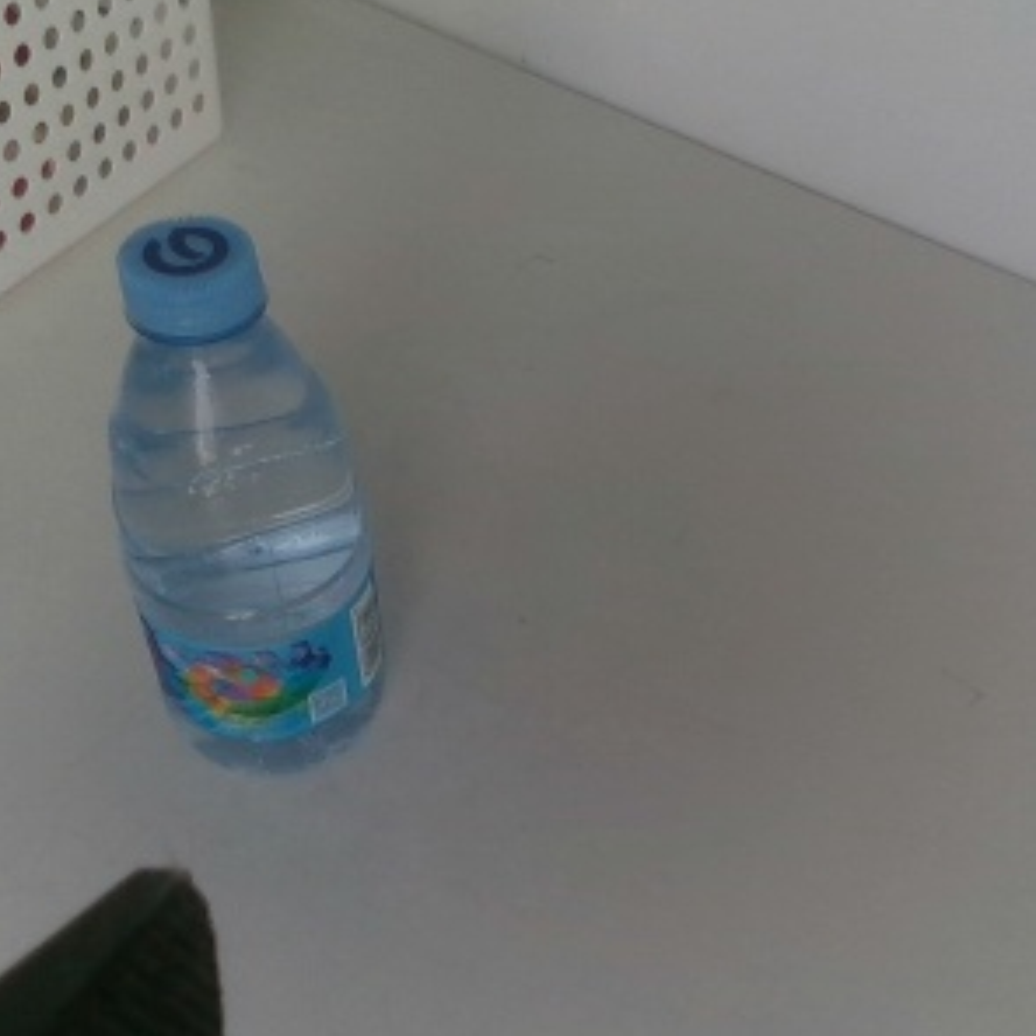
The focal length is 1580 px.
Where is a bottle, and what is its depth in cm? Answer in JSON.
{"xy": [236, 477], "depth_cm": 38.3}
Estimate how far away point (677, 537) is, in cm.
54.1
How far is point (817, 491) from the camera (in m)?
0.56
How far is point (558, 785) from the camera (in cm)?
46.0
